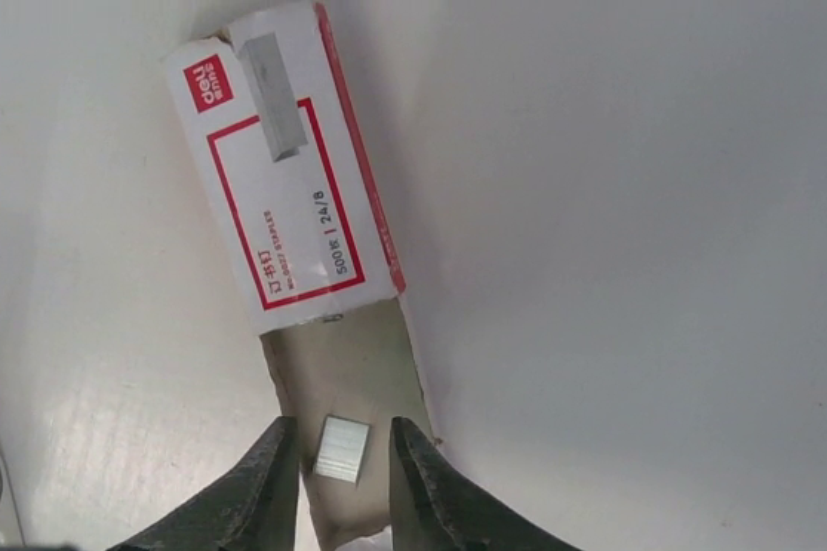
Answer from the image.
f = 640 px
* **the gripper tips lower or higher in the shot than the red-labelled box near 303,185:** lower
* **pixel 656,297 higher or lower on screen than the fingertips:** higher
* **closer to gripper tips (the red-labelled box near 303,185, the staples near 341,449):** staples
